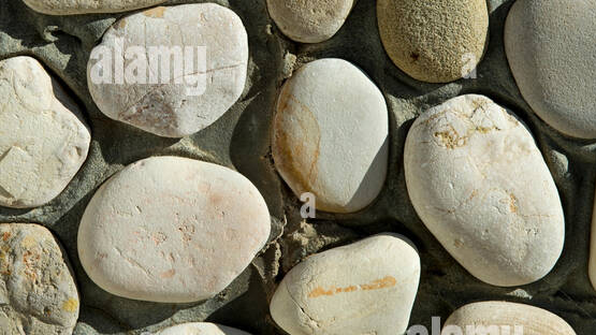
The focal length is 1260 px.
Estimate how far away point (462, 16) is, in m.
0.403
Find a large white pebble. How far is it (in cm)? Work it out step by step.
Pixel: (484, 190)
Edges: (436, 106), (535, 279)
Apparent span = √((535 − 436)² + (279 − 106)²) = 199 px
Actual span ≈ 6.4 cm
Depth = focal length × actual span ÷ apparent span = 1260 × 6.4 ÷ 199 = 40.5 cm
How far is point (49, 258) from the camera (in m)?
0.414
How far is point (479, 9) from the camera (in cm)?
40.6
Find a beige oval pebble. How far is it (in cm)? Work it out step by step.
Pixel: (172, 230)
Edges: (77, 247), (269, 212)
Apparent span = √((269 − 77)² + (247 − 212)²) = 195 px
Actual span ≈ 6.3 cm
Depth = focal length × actual span ÷ apparent span = 1260 × 6.3 ÷ 195 = 40.7 cm
